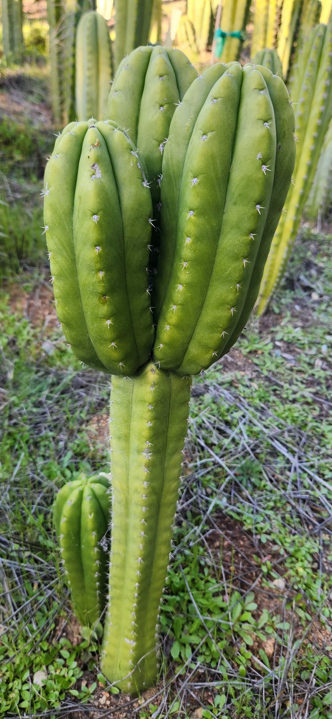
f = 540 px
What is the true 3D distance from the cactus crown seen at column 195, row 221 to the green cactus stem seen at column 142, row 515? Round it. Approximately 13 inches.
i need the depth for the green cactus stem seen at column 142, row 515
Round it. Approximately 24 inches.
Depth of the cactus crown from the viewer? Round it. Approximately 19 inches.
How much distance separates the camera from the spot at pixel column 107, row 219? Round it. Approximately 18 inches.
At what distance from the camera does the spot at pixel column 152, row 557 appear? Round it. Approximately 26 inches.
